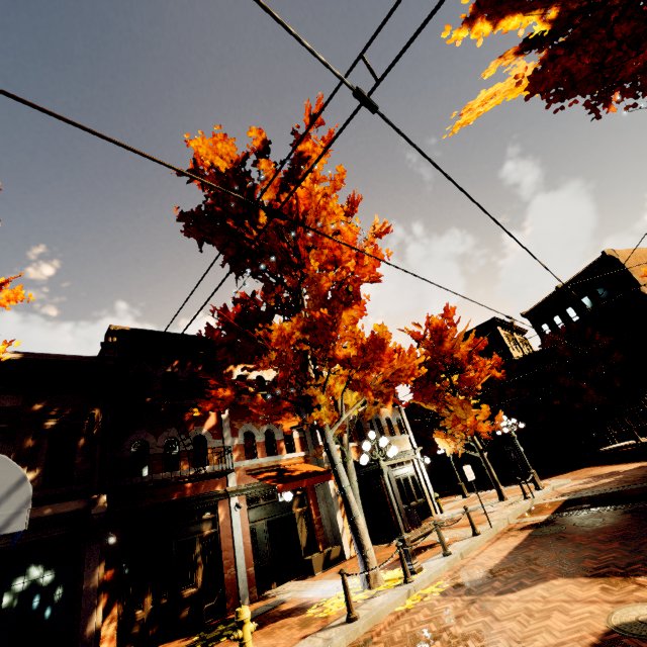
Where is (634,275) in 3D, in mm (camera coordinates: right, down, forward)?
(25330, -3913, 26359)

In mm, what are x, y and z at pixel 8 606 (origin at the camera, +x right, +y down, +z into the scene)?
(-6525, 5855, 6703)

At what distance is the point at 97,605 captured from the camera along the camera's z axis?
7.46 metres

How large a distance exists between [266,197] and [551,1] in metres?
8.53

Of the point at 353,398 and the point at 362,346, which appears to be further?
the point at 353,398

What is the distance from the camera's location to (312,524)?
13.3 m

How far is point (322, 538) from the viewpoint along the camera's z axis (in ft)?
42.9

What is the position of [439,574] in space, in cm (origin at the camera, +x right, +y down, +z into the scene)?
(295, 640, 824)

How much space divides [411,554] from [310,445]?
22.6 ft

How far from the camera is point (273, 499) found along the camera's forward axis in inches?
500

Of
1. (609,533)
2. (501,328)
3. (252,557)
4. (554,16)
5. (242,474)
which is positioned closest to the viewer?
(554,16)

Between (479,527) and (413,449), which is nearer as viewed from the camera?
(479,527)

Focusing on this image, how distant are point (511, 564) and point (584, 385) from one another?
25783 mm

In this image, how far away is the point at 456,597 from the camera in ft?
21.9

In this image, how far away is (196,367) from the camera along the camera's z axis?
13266 mm

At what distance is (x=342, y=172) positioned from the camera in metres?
14.1

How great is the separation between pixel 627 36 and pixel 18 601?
15.7m

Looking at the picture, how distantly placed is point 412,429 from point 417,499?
2592cm

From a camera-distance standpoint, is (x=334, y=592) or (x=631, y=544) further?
(x=334, y=592)

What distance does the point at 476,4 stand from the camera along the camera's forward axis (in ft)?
18.6

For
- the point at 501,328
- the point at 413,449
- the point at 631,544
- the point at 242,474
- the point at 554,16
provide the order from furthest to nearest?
the point at 501,328
the point at 413,449
the point at 242,474
the point at 631,544
the point at 554,16

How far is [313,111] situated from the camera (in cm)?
1333

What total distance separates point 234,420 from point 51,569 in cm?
660
